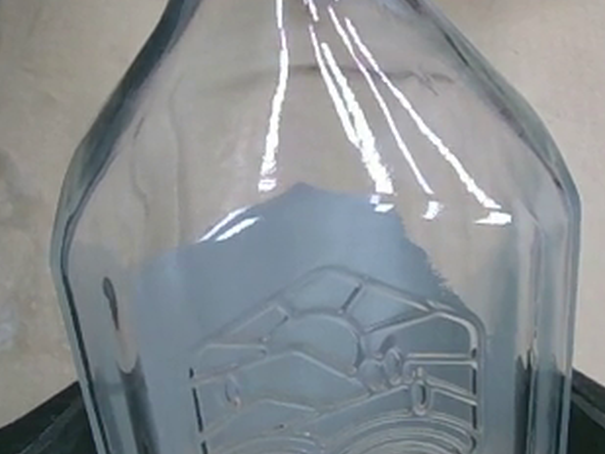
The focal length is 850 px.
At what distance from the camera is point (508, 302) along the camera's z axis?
0.331ft

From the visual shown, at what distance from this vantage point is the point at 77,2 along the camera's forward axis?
0.999 ft

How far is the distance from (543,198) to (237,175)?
0.036 m

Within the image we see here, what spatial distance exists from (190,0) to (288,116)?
1.8 cm

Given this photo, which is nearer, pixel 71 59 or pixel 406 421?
pixel 406 421

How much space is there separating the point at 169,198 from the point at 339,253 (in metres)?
0.020

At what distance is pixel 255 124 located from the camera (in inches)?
3.77

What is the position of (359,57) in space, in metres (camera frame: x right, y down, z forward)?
(0.007, -0.019, 0.095)

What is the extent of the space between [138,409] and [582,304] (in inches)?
8.63

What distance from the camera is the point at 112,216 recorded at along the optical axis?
0.100 metres

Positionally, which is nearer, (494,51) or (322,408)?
(322,408)

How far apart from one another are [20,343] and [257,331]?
0.599 ft

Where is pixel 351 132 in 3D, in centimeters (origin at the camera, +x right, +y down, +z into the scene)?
(0.6, -1.1, 9.5)

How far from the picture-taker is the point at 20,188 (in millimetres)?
279

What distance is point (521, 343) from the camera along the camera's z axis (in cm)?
10.4

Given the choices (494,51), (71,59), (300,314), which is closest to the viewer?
(300,314)

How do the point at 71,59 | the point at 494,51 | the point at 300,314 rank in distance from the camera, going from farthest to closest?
the point at 494,51 > the point at 71,59 > the point at 300,314

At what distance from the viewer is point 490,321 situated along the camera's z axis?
3.98 inches

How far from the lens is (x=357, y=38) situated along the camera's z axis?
9.5 cm

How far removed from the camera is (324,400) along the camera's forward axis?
102 millimetres

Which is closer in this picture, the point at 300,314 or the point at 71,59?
the point at 300,314

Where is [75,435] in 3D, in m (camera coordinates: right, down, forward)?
(-0.027, 0.025, 0.107)
